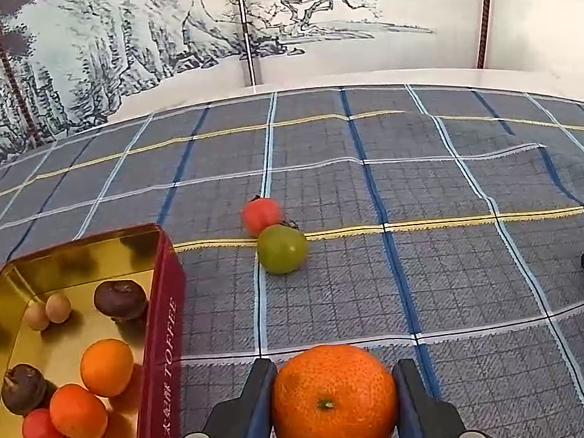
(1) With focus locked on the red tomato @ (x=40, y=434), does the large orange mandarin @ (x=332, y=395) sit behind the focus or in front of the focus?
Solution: in front of the focus
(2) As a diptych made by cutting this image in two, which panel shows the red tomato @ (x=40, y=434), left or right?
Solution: left
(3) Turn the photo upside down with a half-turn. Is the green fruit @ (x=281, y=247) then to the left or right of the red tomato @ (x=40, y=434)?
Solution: left
